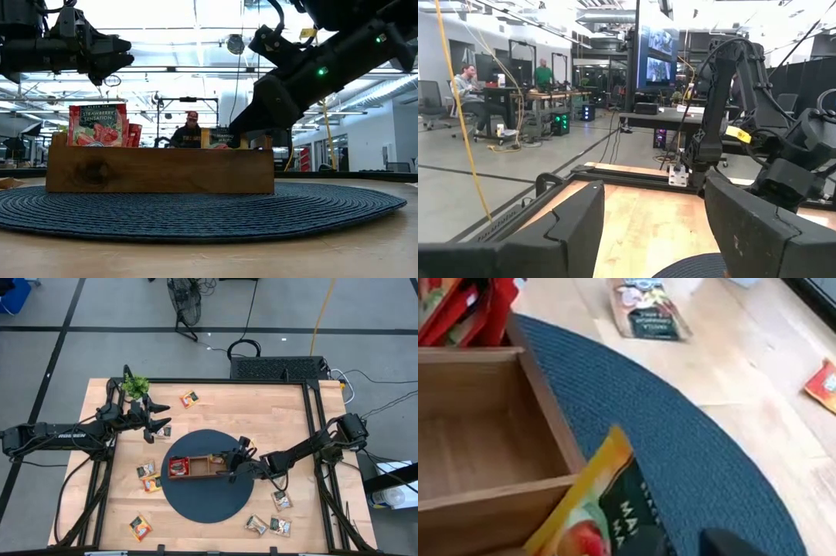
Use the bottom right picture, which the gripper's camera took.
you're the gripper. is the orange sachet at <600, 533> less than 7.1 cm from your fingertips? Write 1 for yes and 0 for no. 1
